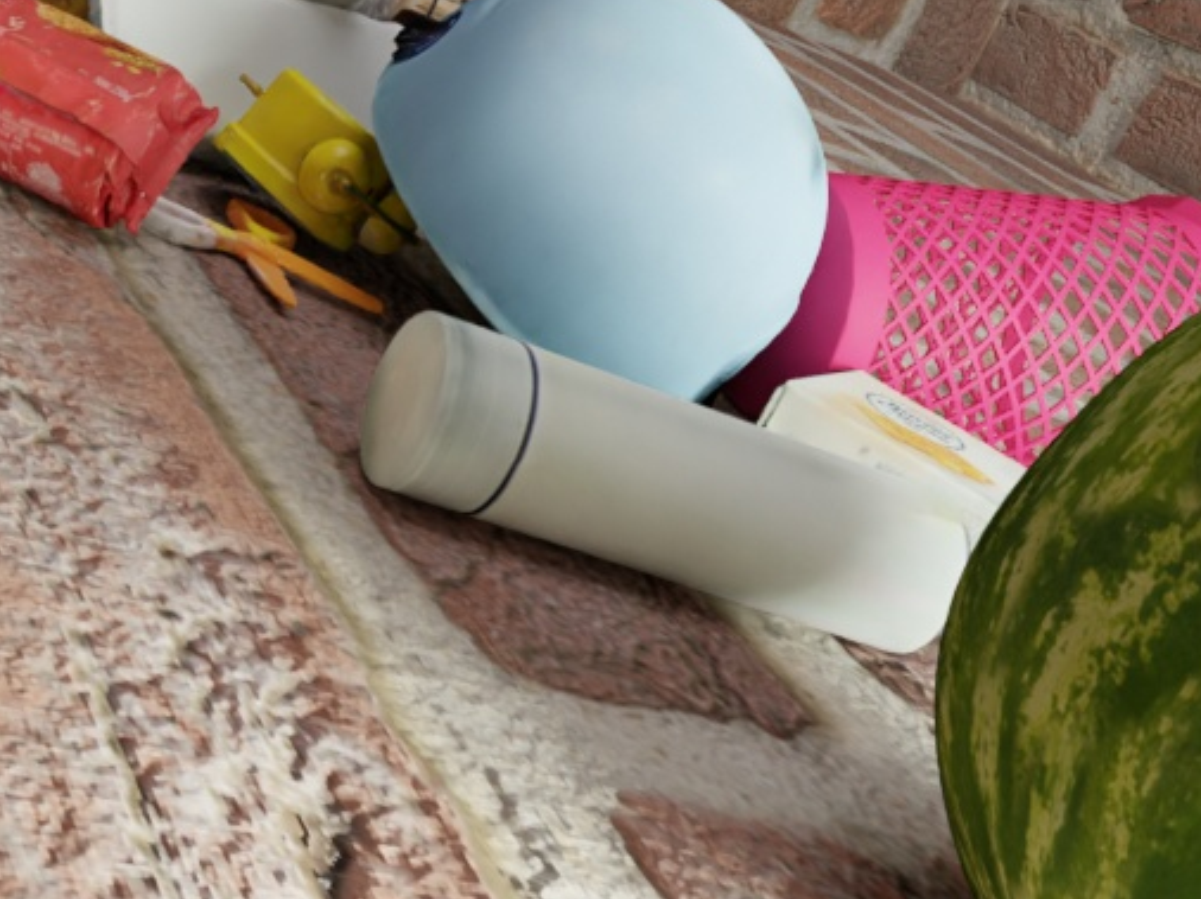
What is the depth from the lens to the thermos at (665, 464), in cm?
79.8
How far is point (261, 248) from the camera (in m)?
0.95
